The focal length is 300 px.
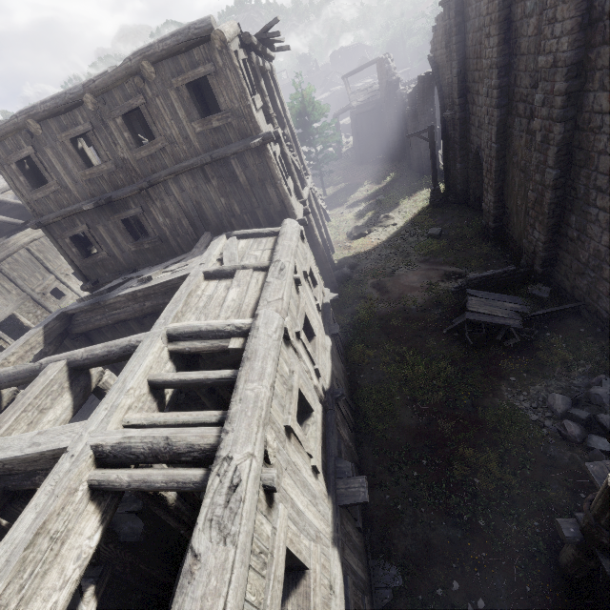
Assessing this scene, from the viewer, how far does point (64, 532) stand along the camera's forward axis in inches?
131

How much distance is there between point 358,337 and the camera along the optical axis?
40.3 ft

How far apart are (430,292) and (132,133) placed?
1263 cm

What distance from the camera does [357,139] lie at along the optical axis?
32031 millimetres

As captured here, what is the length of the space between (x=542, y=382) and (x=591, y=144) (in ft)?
22.1

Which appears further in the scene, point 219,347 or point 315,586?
point 219,347

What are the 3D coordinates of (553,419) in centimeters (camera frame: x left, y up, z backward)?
(-646, -299, -793)

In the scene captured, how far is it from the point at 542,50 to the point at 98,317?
14825 millimetres

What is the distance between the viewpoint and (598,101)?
782 centimetres

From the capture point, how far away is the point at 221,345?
5512 mm

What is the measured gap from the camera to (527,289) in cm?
1149

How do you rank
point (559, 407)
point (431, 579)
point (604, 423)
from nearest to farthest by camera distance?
point (431, 579) → point (604, 423) → point (559, 407)

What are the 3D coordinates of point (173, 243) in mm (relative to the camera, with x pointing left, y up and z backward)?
(4958, 2326, -11539)

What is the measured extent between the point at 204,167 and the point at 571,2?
34.6 feet

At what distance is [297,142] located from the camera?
1557cm

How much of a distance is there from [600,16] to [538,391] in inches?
372

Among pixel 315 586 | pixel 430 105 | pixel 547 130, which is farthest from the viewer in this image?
pixel 430 105

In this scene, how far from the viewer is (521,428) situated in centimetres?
792

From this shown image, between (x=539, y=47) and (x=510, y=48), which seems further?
(x=510, y=48)

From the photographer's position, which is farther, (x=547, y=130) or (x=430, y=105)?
(x=430, y=105)

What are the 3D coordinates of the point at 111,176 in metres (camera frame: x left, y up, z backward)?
(6.63, 4.40, -10.48)

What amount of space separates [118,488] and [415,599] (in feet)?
20.4

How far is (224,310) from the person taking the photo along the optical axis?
6.20m
